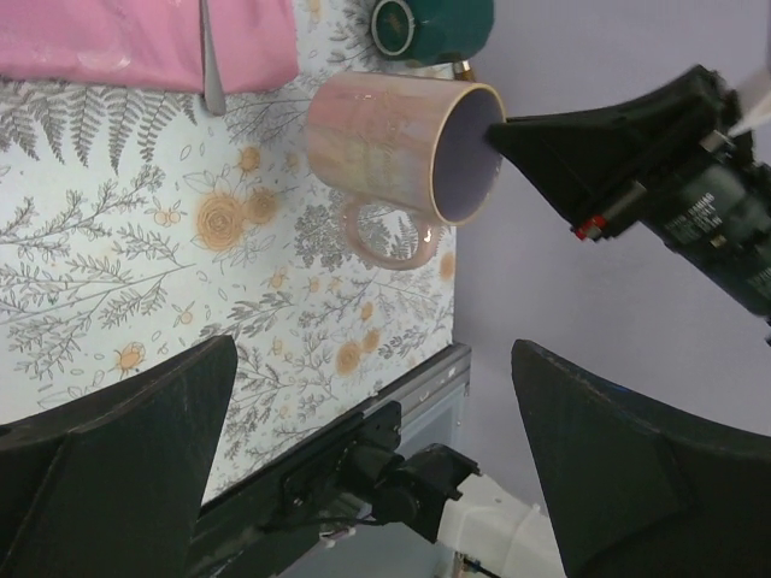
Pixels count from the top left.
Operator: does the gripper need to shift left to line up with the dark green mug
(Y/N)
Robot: N
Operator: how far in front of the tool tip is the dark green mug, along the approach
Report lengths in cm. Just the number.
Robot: 36.3
